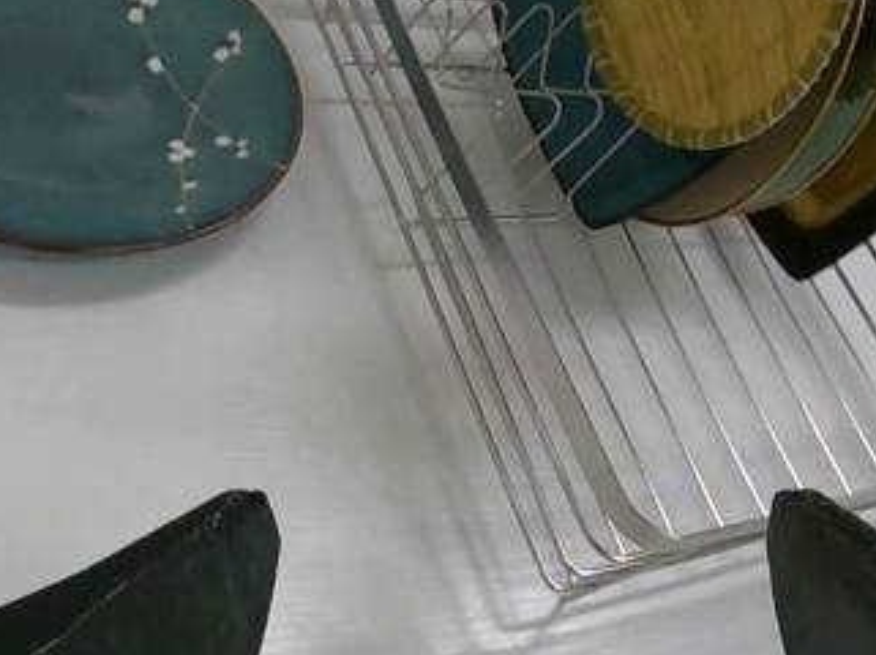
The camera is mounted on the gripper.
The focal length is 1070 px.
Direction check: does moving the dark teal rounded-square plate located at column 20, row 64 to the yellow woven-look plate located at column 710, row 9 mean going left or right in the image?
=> right
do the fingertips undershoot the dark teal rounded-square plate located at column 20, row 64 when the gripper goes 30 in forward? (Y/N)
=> N
